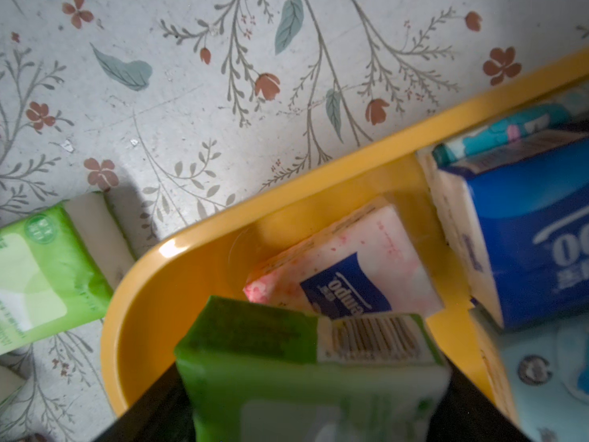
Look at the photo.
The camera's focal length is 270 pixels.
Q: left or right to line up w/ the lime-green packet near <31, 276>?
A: left
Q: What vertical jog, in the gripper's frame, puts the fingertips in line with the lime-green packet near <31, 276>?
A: up by 0.4 centimetres
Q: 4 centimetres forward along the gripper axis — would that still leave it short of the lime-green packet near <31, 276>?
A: no
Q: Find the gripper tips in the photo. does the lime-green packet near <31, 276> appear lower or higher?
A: higher
